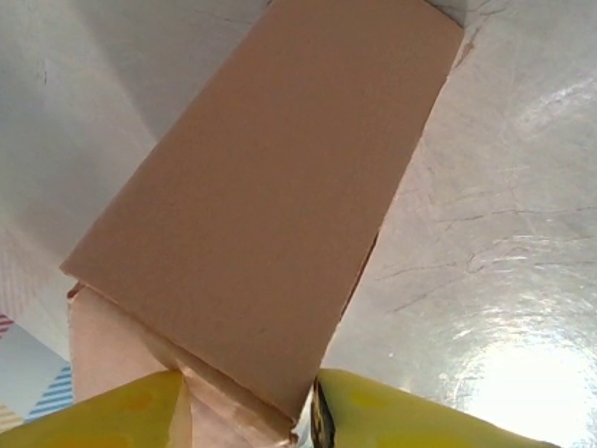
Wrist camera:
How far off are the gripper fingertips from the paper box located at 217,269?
That's about 2.3 centimeters.
